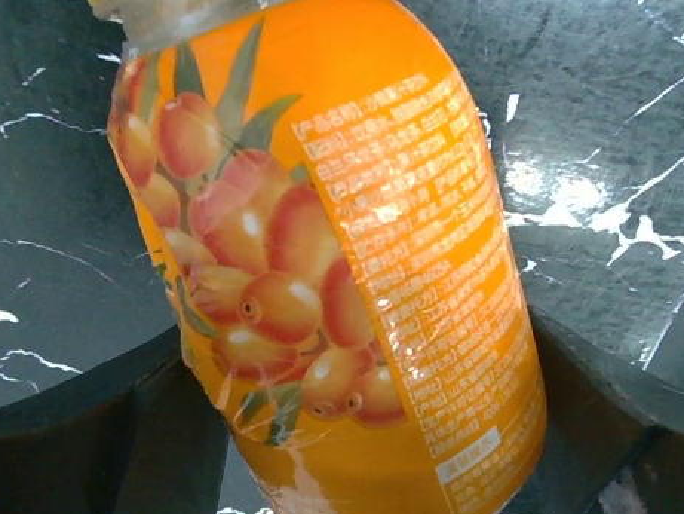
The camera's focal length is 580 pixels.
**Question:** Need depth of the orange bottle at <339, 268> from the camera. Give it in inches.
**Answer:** about 3.1 inches

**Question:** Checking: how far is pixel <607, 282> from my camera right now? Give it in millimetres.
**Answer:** about 150 millimetres

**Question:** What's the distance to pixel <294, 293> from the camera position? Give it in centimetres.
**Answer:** about 7.9 centimetres

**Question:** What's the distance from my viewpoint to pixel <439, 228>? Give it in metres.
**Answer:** about 0.081 metres

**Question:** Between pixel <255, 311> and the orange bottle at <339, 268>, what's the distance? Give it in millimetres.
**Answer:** about 14 millimetres

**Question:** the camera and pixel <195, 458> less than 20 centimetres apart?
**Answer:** yep

